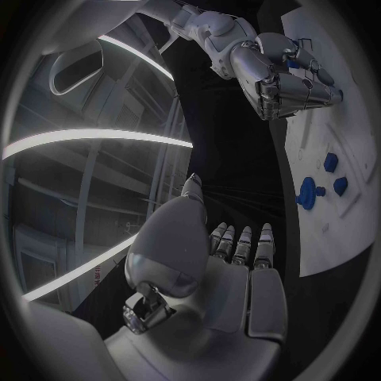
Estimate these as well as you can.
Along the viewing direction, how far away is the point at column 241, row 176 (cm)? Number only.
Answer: 113
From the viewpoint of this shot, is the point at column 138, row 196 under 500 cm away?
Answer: yes
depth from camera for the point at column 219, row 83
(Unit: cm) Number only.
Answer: 105
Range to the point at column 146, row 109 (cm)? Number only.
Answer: 230
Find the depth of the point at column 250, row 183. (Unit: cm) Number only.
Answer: 104
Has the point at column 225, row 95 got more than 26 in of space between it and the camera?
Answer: yes
